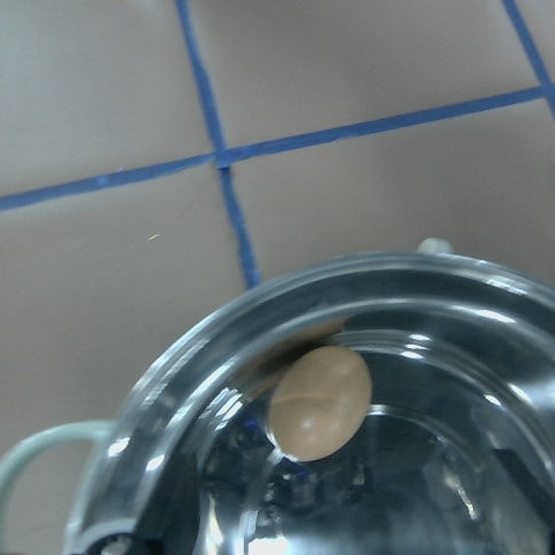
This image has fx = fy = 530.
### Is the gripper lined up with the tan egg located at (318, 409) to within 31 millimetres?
yes

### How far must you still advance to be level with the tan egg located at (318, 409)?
92 millimetres

